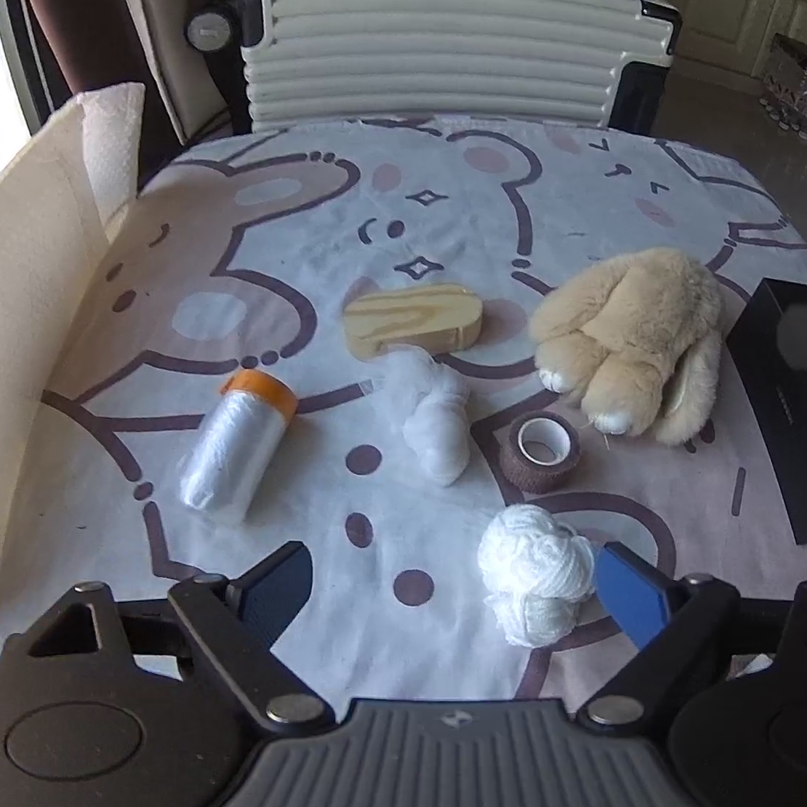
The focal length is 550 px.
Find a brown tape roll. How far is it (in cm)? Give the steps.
Pixel: (539, 451)
Edge pixels: (510, 482), (566, 421)
Apparent size = √((566 − 510)² + (482 − 421)²) = 83 px
Physical size ≈ 4.7 cm
Depth = focal length × physical size ÷ apparent size = 550 × 4.7 ÷ 83 = 31.1 cm
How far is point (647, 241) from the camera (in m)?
0.454
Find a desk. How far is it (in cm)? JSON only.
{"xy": [457, 200], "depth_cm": 46.6}
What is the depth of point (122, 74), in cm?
39.8
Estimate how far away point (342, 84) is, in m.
0.500
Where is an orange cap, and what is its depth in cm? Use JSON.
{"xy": [265, 388], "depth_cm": 30.0}
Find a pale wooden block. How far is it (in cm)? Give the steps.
Pixel: (413, 327)
Edge pixels: (343, 328), (483, 314)
Apparent size = √((483 − 343)² + (328 − 314)²) = 141 px
Physical size ≈ 9.2 cm
Depth = focal length × physical size ÷ apparent size = 550 × 9.2 ÷ 141 = 35.9 cm
